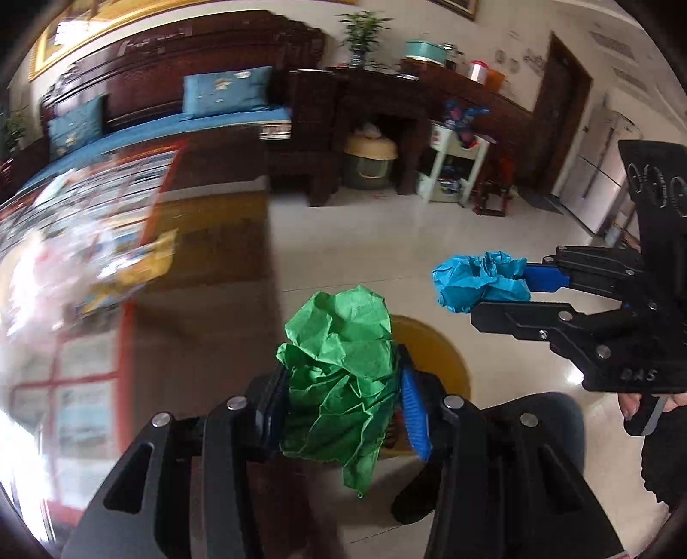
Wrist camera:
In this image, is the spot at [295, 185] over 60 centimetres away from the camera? Yes
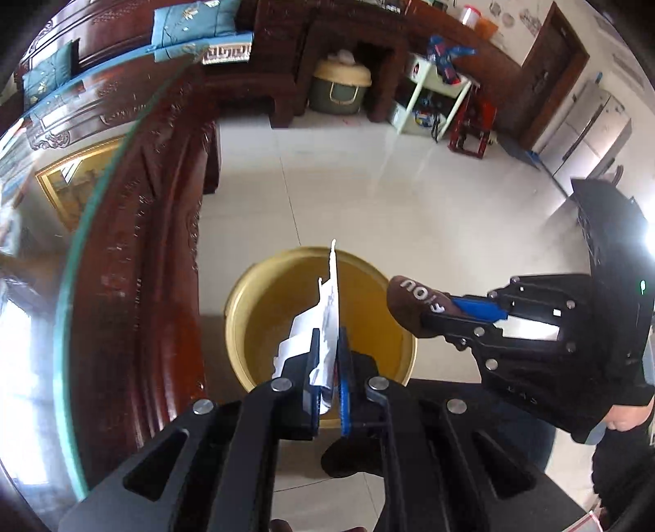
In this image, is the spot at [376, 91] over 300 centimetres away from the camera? No
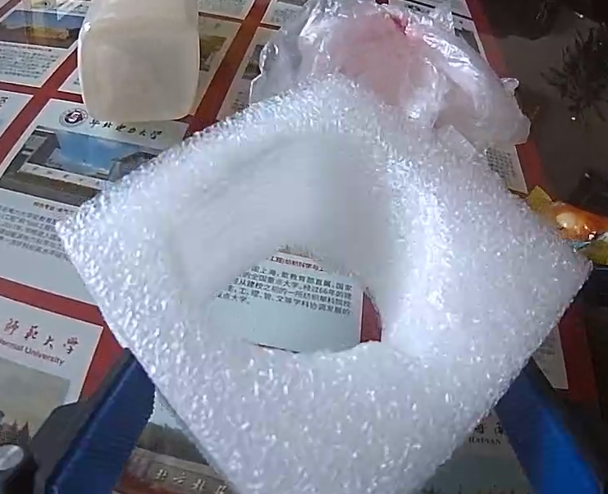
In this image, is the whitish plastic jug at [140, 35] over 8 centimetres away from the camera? Yes
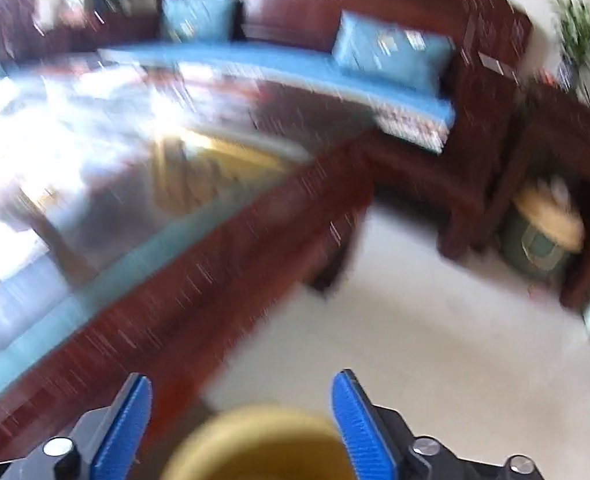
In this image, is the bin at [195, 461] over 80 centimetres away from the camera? No
